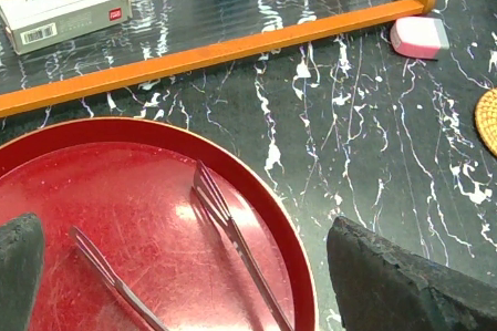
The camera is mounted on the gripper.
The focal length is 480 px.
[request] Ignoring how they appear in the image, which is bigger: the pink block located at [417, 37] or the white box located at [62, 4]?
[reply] The white box.
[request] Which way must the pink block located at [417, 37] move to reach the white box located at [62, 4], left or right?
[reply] Left.
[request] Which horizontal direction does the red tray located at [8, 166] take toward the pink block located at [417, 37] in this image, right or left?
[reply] Right.
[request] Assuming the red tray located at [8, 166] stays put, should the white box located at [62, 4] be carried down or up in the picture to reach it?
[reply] Down.
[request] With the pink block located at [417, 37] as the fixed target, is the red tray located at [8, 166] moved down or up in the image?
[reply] Up.
